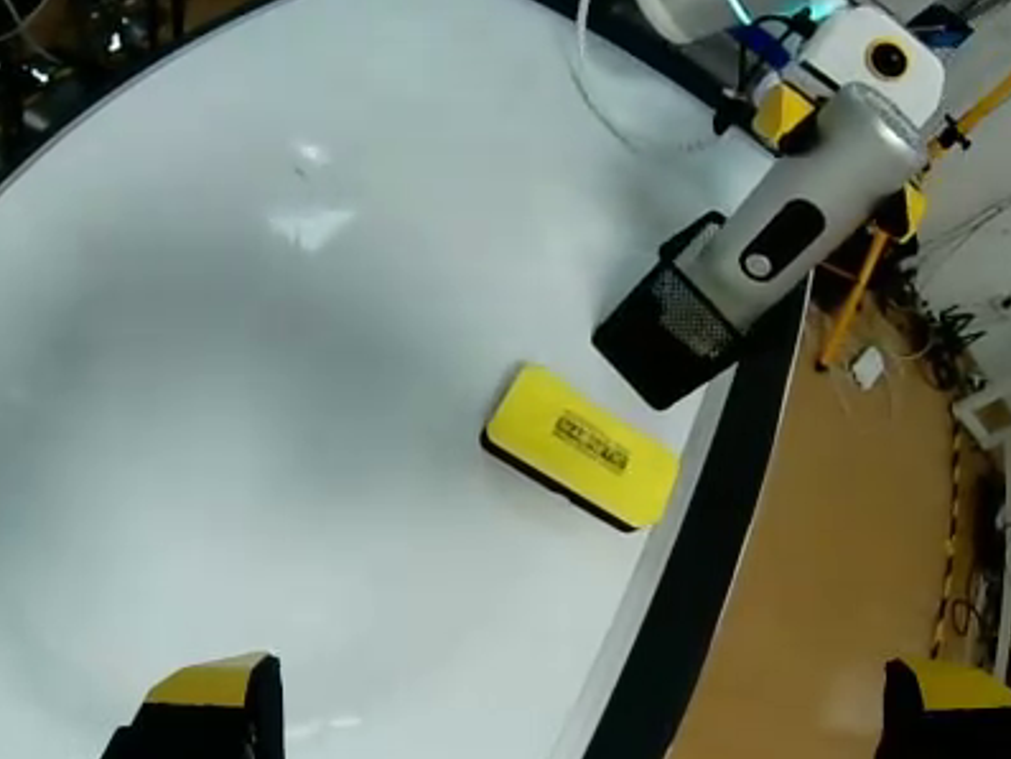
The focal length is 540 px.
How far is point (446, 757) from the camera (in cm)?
23.1
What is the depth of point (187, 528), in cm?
21.5
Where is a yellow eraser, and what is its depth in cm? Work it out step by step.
Pixel: (551, 434)
Opposite edges: (503, 401), (665, 503)
Apparent size = √((665 − 503)² + (503 − 401)²) = 191 px
Physical size ≈ 10.8 cm
Distance from the camera = focal length × physical size / apparent size = 540 × 10.8 / 191 = 30.5 cm
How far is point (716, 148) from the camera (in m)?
0.53
